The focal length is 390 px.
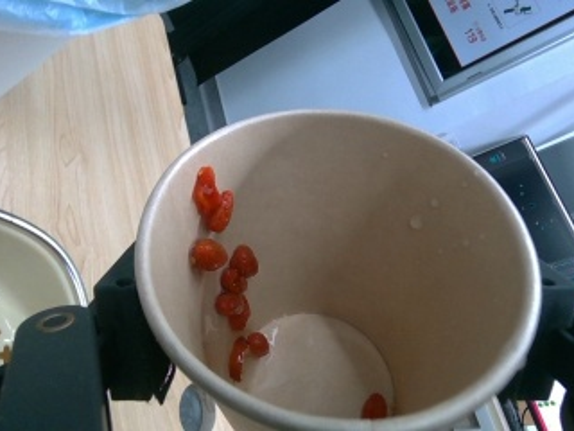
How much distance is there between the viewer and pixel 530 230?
1.600 m

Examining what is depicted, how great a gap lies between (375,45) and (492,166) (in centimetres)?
72.3

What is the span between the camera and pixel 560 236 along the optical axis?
61.12 inches

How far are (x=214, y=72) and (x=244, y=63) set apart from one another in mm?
187

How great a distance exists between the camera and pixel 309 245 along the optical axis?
12.6cm

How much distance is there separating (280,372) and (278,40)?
1.752 m

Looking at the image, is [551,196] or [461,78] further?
[551,196]

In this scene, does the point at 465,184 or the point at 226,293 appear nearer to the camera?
the point at 465,184

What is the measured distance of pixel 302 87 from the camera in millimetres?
1622

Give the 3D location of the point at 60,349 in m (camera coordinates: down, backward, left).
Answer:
(0.020, -0.058, 0.034)

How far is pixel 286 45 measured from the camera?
1664 millimetres

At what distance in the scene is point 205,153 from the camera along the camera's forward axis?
8.6cm

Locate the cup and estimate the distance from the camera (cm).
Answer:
(404, 234), 10.4 cm

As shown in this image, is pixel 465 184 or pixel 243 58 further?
pixel 243 58

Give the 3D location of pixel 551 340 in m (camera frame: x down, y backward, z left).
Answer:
(0.023, -0.071, -0.048)

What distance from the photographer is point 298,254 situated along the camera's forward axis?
0.128m

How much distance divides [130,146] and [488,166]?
1.649 m

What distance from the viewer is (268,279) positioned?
12.8 cm
